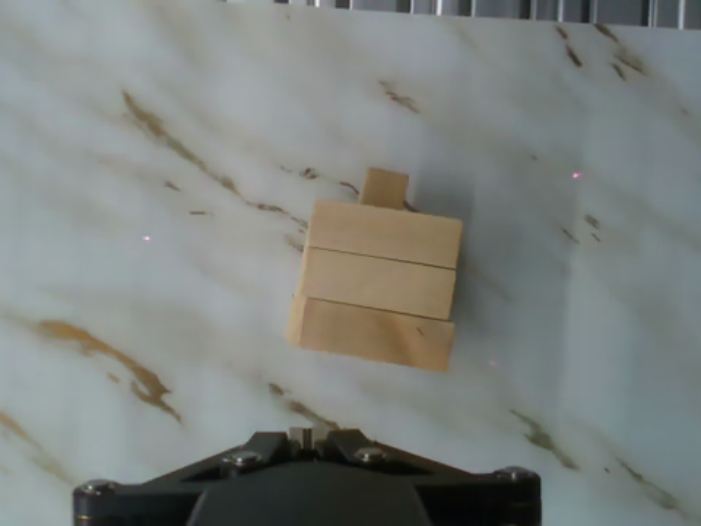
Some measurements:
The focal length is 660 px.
> Depth order question: does the bench at (x=380, y=281) come after the point at (x=48, y=313) going away from the camera?
no
> Depth order question: does the point at (x=324, y=250) come after the point at (x=146, y=428) going away from the camera?
no
> How far does the bench at (x=380, y=281) sit from the point at (x=146, y=428)? Answer in a sentence.
The 3D distance between the point at (x=146, y=428) and the bench at (x=380, y=281) comes to 0.196 m.
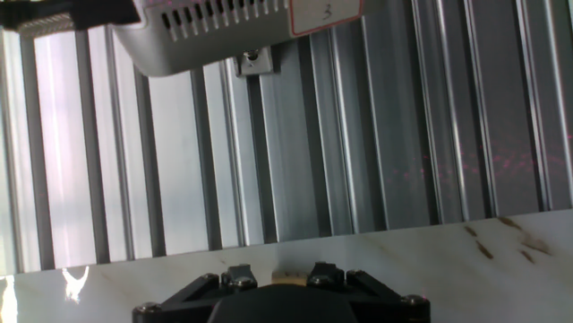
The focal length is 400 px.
> Depth order question: does the white box at (x=206, y=26) come after the point at (x=171, y=194) going away from the camera?
no
> Depth order question: does the point at (x=229, y=29) come after the point at (x=281, y=168) going away from the camera?
no
> How far does the point at (x=171, y=194) sit from the white box at (x=206, y=26)? Answer in a sentence.
The 3D distance between the white box at (x=206, y=26) and the point at (x=171, y=194) comes to 0.199 m.
